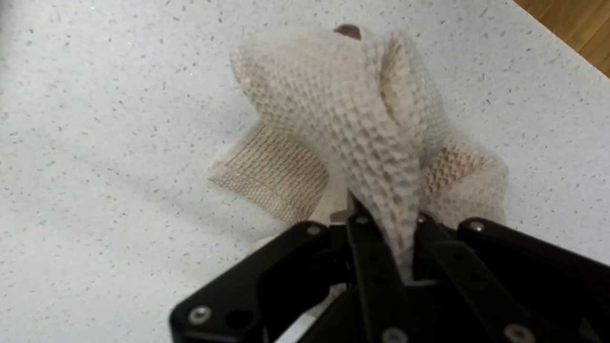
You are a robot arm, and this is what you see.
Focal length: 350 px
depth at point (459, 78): 218 mm
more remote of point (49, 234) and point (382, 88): point (49, 234)
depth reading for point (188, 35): 201 mm
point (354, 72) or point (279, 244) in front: point (279, 244)
